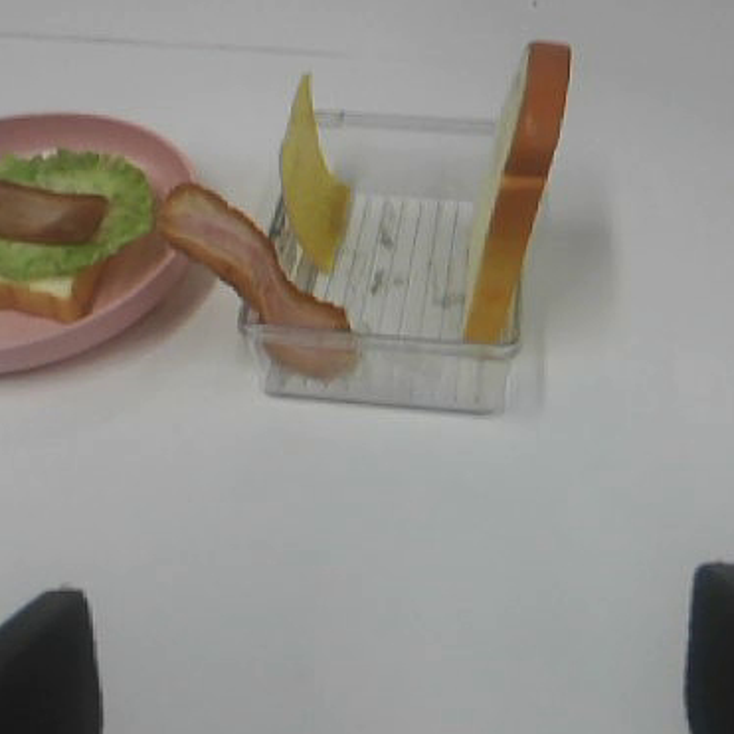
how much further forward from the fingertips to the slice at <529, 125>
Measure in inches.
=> 13.7 in
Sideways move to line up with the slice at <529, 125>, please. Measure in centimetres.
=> Right 7.4 cm
